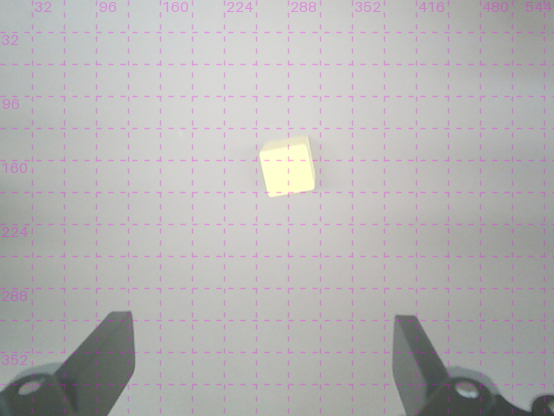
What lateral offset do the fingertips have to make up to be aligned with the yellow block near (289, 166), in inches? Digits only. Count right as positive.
+0.2

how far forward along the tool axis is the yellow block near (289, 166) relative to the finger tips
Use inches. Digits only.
11.6

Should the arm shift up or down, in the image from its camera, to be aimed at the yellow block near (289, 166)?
up

